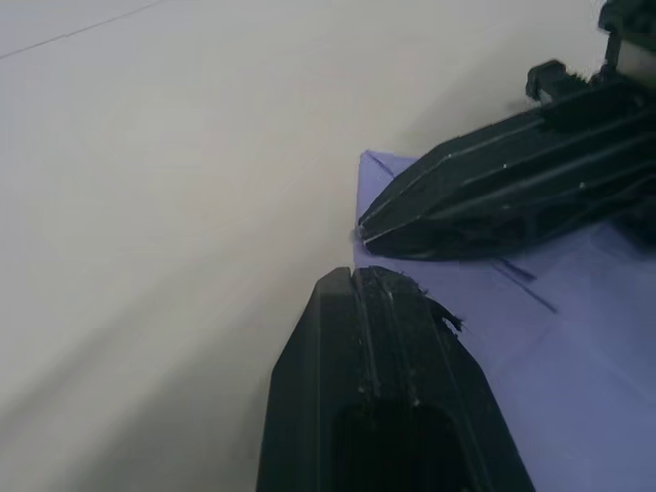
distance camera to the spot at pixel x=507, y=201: 3.5 inches
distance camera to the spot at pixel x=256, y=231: 4.2 inches
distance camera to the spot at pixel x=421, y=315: 2.7 inches
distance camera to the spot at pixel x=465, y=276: 4.0 inches
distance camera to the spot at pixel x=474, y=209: 3.5 inches
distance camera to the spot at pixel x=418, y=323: 2.6 inches
